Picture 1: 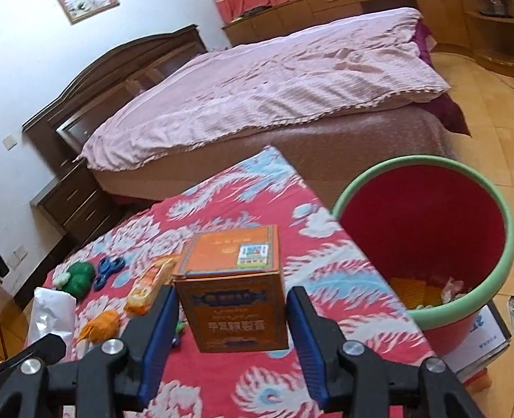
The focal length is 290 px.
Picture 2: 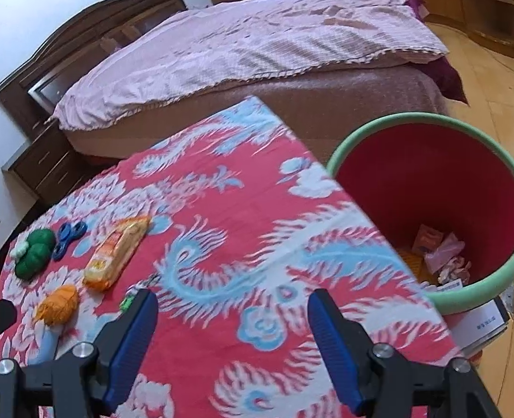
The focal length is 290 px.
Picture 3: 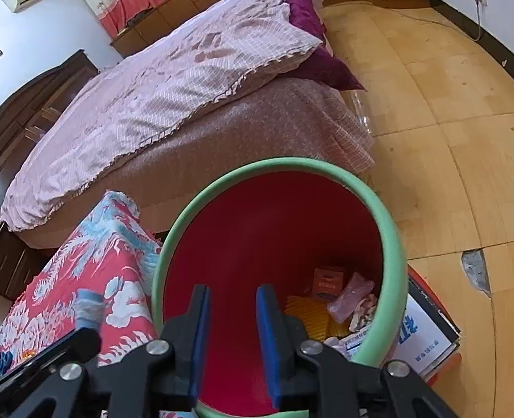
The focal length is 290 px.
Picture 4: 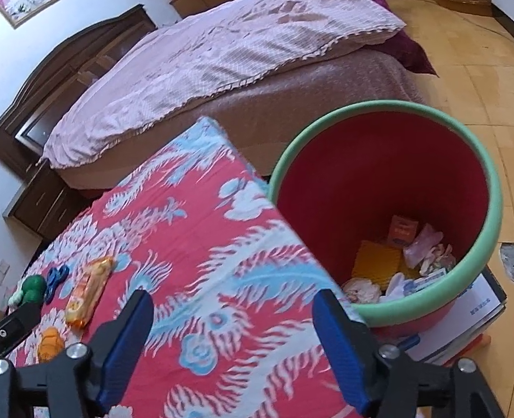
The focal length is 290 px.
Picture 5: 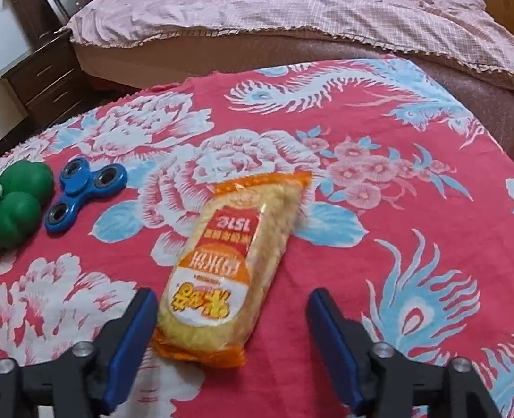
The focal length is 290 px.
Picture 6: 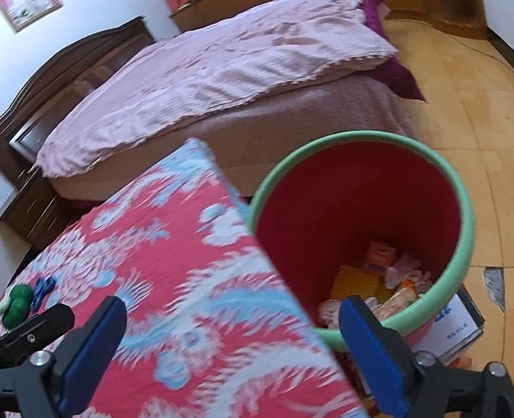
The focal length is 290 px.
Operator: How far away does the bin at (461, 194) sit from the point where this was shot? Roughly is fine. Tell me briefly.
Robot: It's roughly 21 centimetres from the lens.
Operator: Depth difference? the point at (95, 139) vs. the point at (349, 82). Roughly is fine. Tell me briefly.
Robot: Roughly 55 centimetres farther from the camera.
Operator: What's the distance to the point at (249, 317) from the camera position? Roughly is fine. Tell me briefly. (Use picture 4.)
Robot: 20 centimetres, roughly.
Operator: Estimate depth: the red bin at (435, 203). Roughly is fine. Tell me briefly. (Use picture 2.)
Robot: Depth: 38 centimetres.
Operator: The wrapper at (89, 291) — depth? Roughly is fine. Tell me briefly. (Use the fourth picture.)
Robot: 28 centimetres, roughly.
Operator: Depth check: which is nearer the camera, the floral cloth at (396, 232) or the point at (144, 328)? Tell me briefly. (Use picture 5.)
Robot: The point at (144, 328), by the look of it.
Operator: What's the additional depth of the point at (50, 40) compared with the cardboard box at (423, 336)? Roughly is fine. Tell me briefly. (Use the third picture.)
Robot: The point at (50, 40) is farther by 166 centimetres.
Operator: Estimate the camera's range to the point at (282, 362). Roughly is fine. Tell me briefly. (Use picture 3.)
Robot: 7 centimetres.
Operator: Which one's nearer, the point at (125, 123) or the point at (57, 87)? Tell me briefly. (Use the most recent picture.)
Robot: The point at (125, 123), it seems.
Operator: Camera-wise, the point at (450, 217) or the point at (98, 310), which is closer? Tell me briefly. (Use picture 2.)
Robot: The point at (98, 310) is nearer the lens.
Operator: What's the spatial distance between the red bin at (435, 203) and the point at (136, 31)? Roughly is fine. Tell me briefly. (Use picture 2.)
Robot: roughly 256 centimetres
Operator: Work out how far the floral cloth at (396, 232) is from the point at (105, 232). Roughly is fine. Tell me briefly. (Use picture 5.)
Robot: It comes to 17 centimetres.
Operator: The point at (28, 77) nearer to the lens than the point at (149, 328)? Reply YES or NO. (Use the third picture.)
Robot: NO
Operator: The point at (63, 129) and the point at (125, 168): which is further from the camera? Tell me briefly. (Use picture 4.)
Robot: The more distant is the point at (63, 129).
